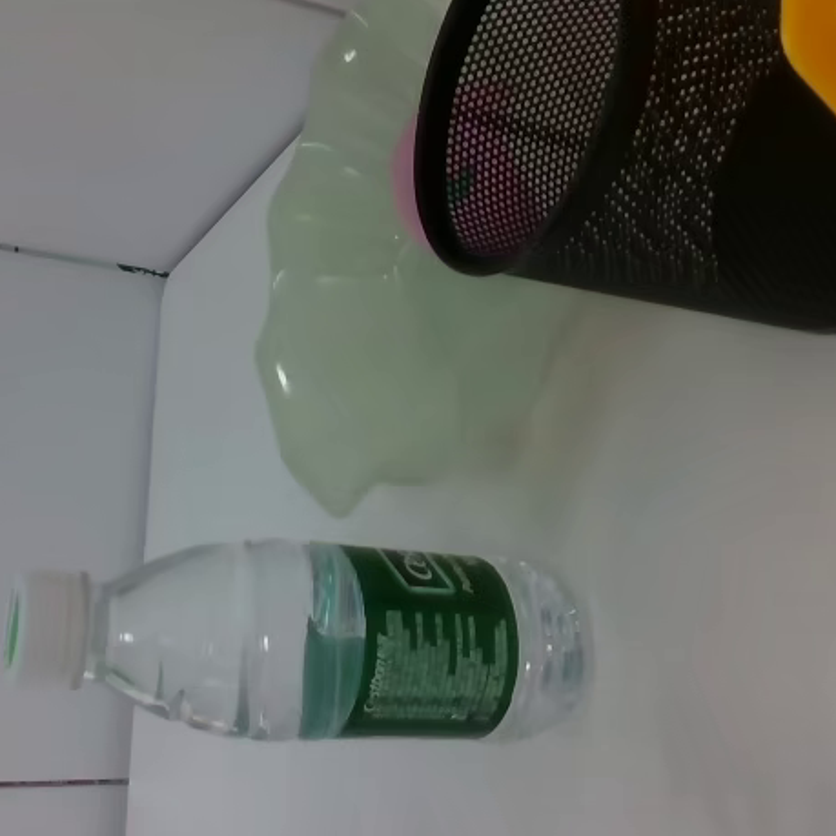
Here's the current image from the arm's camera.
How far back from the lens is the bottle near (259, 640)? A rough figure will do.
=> Depth: 31 cm.
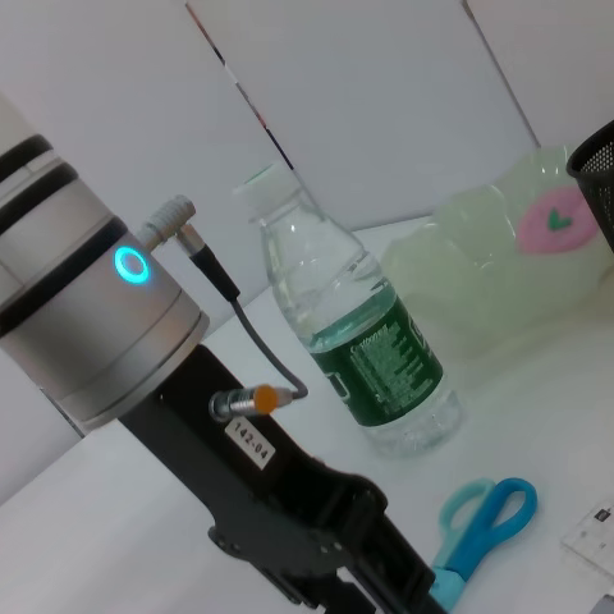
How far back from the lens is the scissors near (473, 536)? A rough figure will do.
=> Depth: 34 cm.
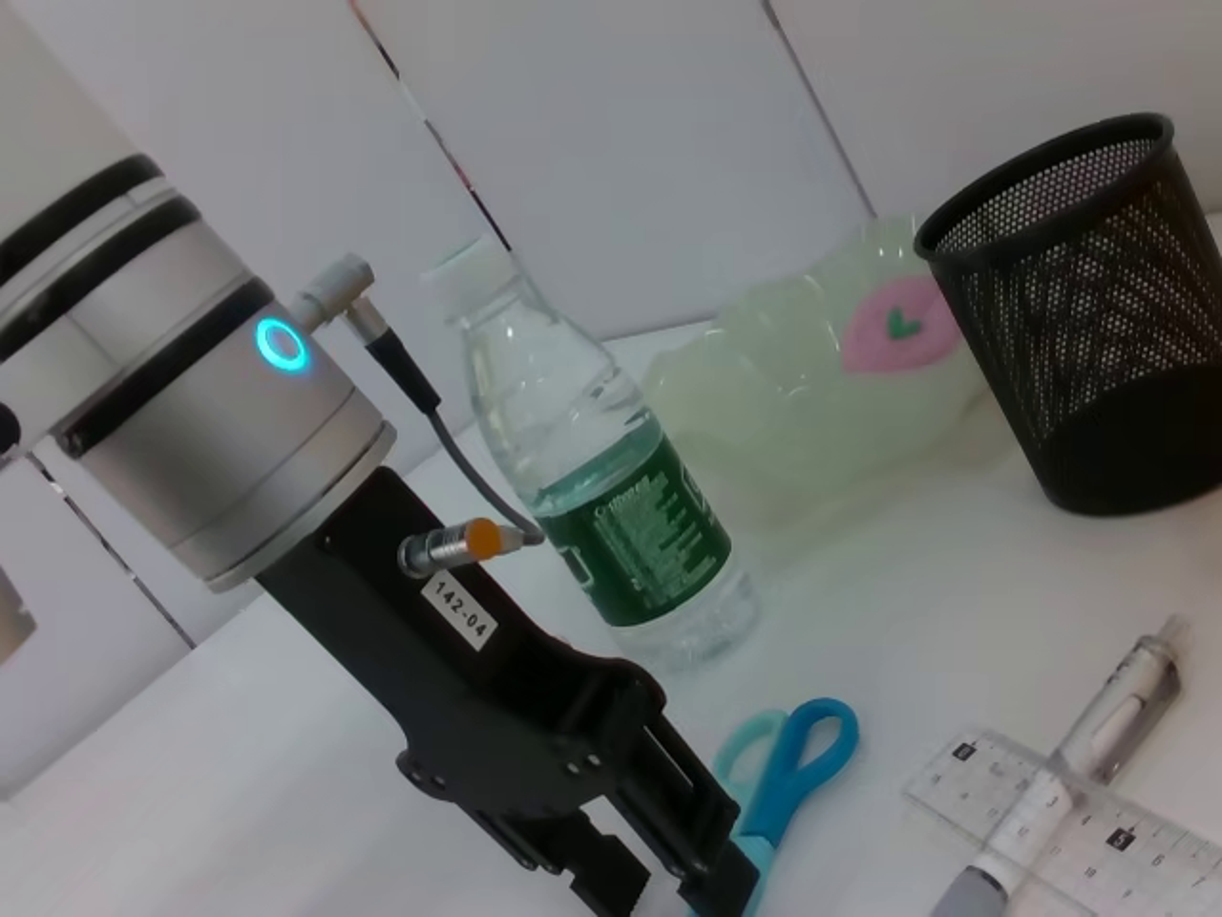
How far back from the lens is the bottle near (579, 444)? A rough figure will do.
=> Depth: 41 cm.
